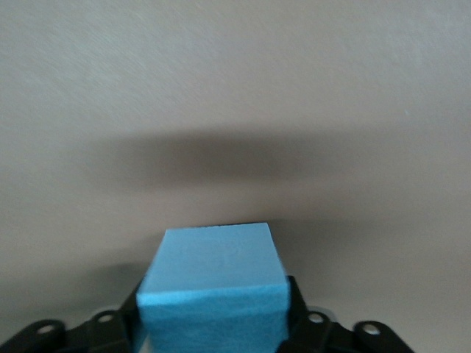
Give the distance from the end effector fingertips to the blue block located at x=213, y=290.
approximately 52 mm
